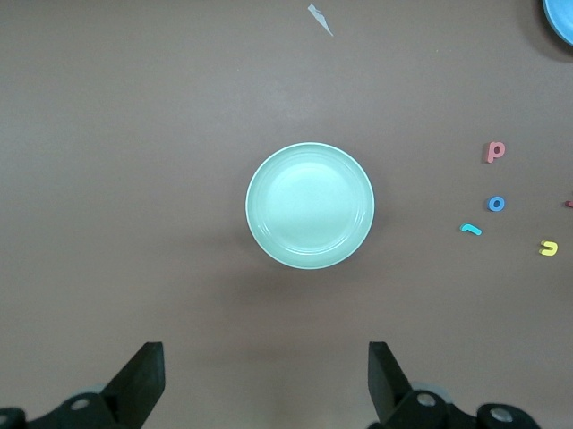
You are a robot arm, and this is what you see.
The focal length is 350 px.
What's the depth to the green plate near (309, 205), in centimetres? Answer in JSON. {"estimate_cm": 55.2}
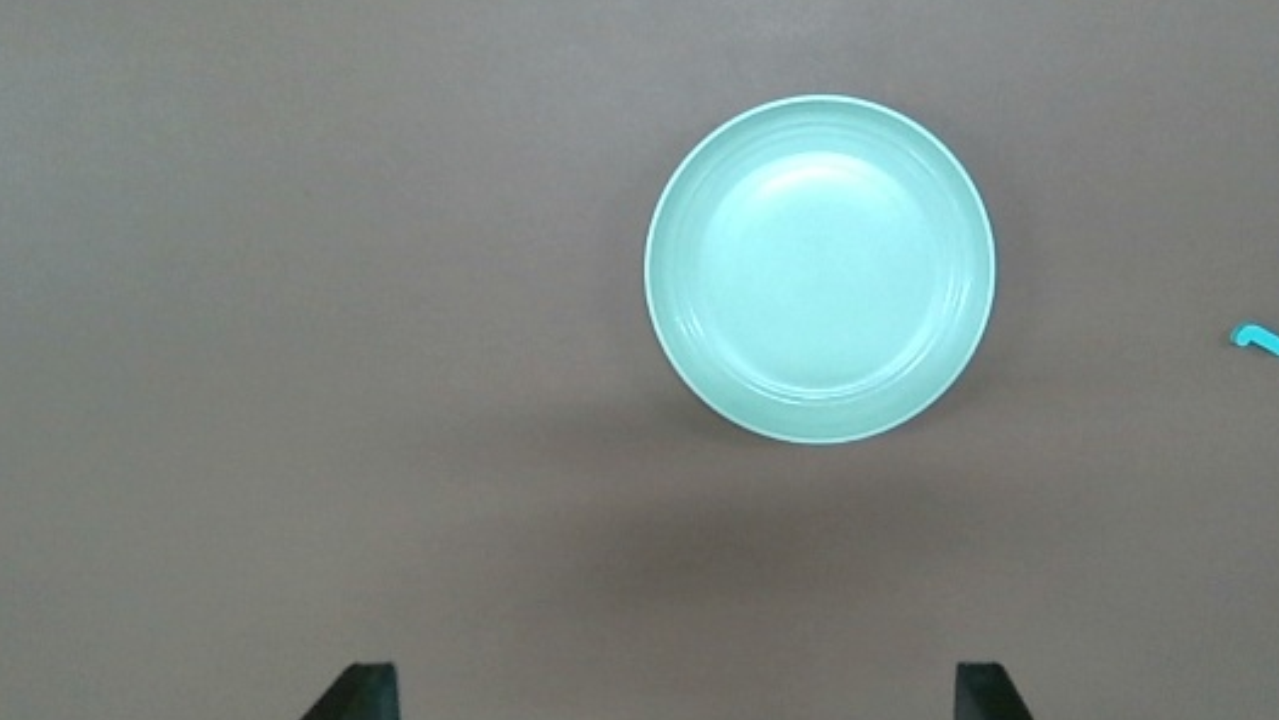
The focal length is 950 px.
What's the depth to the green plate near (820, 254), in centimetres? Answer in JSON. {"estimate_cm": 55.0}
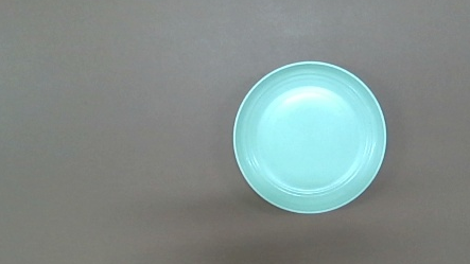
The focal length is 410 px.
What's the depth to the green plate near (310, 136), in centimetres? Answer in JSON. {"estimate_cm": 55.0}
